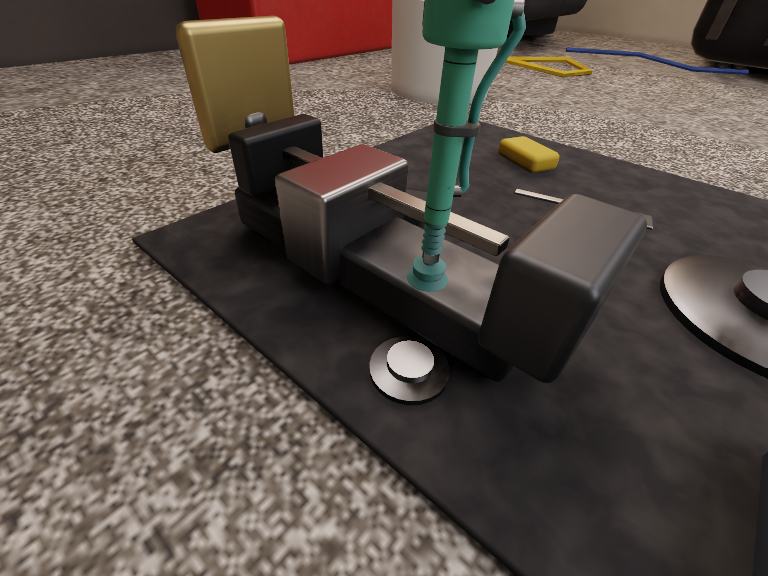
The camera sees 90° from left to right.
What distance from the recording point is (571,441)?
0.378 meters

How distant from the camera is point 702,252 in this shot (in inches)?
25.55

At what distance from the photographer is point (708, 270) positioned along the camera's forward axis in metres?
0.573

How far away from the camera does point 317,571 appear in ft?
0.986

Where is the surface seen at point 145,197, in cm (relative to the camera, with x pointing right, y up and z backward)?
(-45.9, 17.4, -73.8)

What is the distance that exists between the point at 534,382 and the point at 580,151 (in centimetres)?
79.6

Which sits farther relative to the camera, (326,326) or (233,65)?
(233,65)

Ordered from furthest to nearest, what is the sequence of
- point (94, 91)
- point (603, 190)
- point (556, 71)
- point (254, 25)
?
point (556, 71) > point (94, 91) > point (603, 190) > point (254, 25)

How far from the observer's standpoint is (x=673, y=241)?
2.204 ft

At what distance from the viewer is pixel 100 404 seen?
15.82 inches

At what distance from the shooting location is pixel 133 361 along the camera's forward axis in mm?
445

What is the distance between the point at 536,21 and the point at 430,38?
2.772 metres

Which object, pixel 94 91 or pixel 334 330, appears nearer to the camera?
pixel 334 330

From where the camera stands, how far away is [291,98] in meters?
0.610

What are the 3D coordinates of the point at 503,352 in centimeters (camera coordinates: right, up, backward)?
(11.0, -5.9, -35.3)

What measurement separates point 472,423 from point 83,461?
37.2 cm

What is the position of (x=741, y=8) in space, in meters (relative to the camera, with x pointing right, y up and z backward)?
(1.592, 1.244, -1.707)

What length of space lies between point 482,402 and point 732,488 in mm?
229

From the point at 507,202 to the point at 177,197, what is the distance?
2.114 feet

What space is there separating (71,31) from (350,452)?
80.99 inches

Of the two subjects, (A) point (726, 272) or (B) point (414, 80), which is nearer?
(A) point (726, 272)

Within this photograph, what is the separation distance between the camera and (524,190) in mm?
788

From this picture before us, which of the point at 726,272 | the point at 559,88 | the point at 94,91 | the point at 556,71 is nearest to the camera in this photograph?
the point at 726,272
